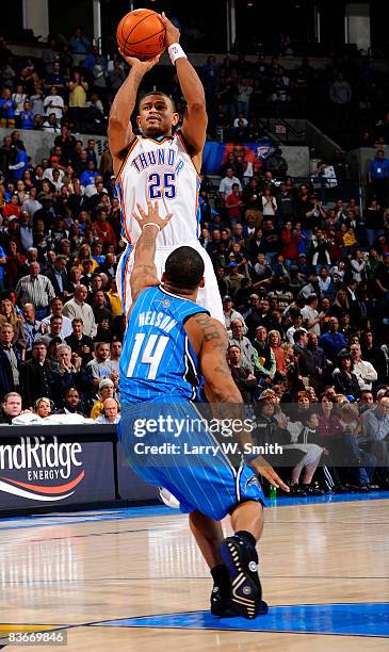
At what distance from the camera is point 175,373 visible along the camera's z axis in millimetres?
5371

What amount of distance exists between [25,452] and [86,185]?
28.3 feet

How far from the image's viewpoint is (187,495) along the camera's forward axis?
17.3 feet

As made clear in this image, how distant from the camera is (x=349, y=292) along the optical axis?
20.5 metres

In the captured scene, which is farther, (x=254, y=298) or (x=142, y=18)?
(x=254, y=298)

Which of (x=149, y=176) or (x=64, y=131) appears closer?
(x=149, y=176)

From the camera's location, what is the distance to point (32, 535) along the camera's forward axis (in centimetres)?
1033

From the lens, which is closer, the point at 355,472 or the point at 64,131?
the point at 355,472

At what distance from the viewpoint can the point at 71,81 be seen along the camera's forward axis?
2408 centimetres

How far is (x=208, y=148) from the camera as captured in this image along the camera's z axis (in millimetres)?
24562

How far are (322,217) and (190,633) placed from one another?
19.4 m

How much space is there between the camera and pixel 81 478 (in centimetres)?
1320

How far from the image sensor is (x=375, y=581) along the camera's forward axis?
6398 mm

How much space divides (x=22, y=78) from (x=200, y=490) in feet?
63.1

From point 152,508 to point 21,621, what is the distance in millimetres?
8374

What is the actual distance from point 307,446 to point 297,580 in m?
8.51

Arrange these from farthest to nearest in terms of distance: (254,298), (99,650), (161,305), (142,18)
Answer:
(254,298)
(142,18)
(161,305)
(99,650)

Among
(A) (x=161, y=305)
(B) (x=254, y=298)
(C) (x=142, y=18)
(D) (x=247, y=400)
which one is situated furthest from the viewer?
(B) (x=254, y=298)

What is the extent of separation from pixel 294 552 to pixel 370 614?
3.07 metres

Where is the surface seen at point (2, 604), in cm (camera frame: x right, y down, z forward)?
(-101, 147, 593)

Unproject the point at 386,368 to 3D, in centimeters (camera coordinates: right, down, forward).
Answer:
(332, 73, 1944)

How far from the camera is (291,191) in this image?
2389cm

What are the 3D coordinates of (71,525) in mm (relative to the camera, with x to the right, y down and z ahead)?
(-1236, 2015, 11336)
